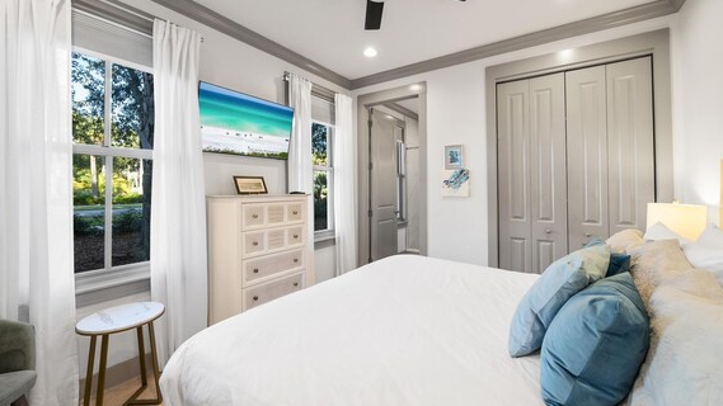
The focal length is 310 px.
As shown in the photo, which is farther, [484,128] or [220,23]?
[484,128]

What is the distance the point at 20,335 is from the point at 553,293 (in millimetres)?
2346

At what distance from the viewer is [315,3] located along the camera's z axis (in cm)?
248

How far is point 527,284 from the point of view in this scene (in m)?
1.78

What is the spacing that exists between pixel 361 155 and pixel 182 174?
2294mm

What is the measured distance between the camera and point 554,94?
9.47 feet

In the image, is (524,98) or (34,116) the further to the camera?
(524,98)

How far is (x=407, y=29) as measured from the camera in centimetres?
287

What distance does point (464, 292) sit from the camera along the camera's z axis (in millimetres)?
1696

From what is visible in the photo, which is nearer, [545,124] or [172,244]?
[172,244]

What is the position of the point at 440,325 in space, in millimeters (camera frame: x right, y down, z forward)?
(344, 534, 1308)

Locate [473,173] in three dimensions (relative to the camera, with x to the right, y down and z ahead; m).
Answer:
(1.22, -0.32, 3.29)

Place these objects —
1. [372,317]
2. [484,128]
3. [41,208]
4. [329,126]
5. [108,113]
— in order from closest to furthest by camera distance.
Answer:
[372,317], [41,208], [108,113], [484,128], [329,126]

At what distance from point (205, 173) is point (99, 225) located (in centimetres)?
79

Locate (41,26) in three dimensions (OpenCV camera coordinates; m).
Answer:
(-1.76, -0.97, 1.76)

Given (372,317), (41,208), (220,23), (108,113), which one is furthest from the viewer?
(220,23)

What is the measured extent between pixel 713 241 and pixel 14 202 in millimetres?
3370

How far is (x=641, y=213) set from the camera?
251 cm

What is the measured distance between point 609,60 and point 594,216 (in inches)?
53.8

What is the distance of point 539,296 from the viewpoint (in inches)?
40.7

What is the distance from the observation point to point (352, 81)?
13.5 ft

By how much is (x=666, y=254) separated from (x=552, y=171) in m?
1.92

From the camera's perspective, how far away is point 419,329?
1276mm
